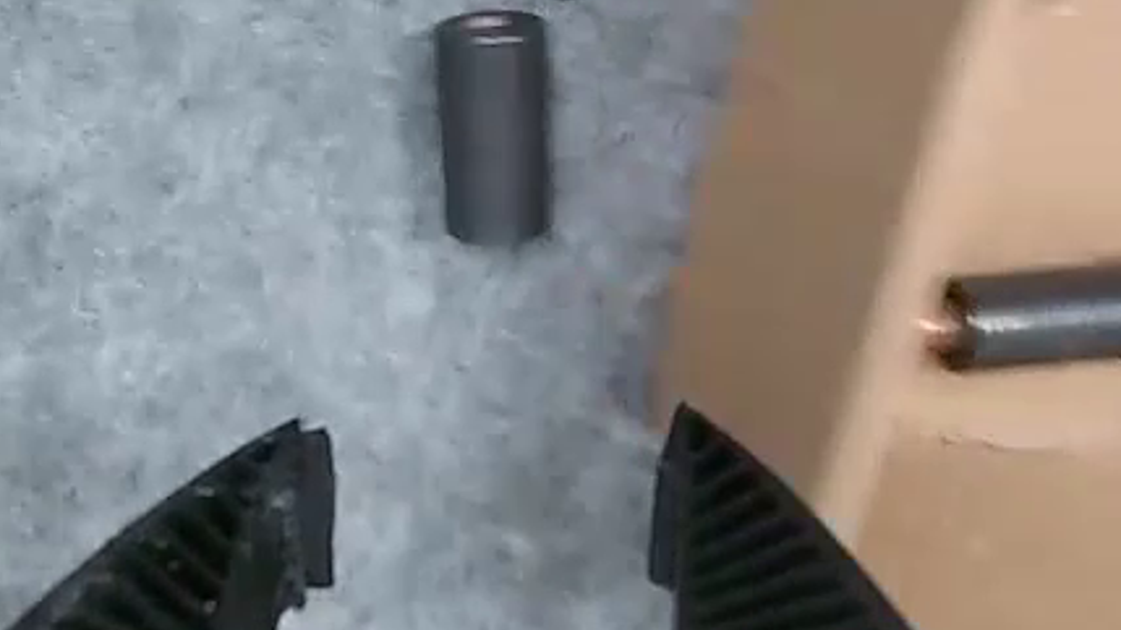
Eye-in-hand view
Judging by the image, how wide do you think the loose sleeve is? (in centimeters)
1.8 cm wide.
Camera distance of the loose sleeve? (in centimeters)
Depth: 18.6 cm.
Please, the length of the loose sleeve? (in centimeters)
I'd say 3.8 cm.
